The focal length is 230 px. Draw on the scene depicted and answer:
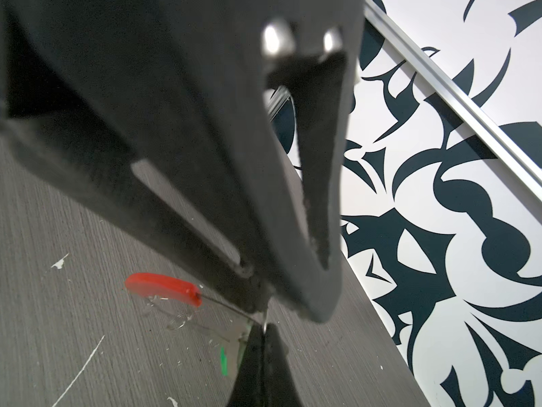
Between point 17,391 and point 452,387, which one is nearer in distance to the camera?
point 17,391

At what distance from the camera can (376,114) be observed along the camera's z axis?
2.065 feet

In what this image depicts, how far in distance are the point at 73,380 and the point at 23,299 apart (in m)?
0.10

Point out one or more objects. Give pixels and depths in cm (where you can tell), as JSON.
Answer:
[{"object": "green key", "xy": [223, 360], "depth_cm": 32.2}, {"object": "red sleeve", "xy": [164, 286]}]

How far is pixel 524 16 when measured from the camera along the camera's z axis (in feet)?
1.49

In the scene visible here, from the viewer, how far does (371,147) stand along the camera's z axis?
0.64m

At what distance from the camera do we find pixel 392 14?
58.5 centimetres

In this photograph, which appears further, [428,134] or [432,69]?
[428,134]

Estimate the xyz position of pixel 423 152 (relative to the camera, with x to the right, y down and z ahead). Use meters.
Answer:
(0.371, -0.115, 0.569)

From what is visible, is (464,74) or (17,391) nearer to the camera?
(17,391)

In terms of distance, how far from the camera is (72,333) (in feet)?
0.79

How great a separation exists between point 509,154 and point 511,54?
0.18 m

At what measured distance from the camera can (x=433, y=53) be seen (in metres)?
0.54

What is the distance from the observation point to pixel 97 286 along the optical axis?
27.5 cm

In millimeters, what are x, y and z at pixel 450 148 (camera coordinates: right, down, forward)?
(409, -118, 536)

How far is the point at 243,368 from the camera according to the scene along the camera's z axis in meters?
0.07

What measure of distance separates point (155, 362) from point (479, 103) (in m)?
0.73

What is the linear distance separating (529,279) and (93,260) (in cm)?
77.0
